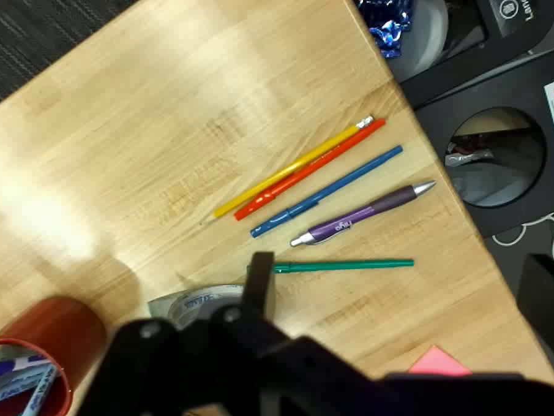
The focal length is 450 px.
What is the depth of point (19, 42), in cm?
122.2
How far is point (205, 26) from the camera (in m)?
0.352
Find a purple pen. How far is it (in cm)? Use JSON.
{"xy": [404, 195], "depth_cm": 38.5}
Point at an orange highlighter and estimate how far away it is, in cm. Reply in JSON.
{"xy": [268, 195], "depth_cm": 38.7}
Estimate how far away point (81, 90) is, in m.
0.366
